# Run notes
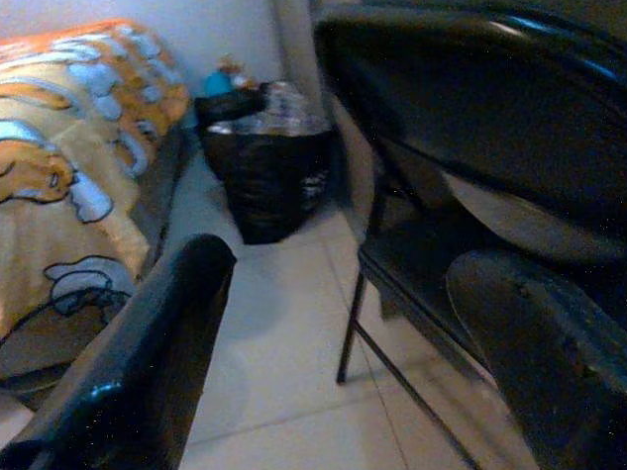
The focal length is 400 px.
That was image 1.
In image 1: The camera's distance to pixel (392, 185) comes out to 671 millimetres.
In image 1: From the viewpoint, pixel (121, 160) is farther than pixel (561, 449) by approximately 956 millimetres.
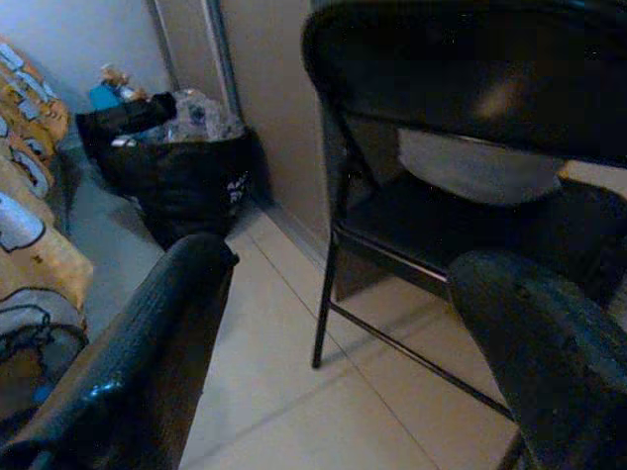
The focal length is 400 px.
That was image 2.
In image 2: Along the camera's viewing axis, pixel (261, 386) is 884 millimetres out.
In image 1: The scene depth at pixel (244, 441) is 811 millimetres.
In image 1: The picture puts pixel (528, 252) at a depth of 569 millimetres.
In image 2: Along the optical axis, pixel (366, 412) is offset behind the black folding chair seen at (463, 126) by 325 millimetres.
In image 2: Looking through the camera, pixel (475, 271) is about 91 millimetres away.
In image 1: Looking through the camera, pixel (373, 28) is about 357 millimetres away.
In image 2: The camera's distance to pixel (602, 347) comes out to 61 millimetres.
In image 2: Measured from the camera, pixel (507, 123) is 449 millimetres away.
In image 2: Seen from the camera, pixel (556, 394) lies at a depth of 68 millimetres.
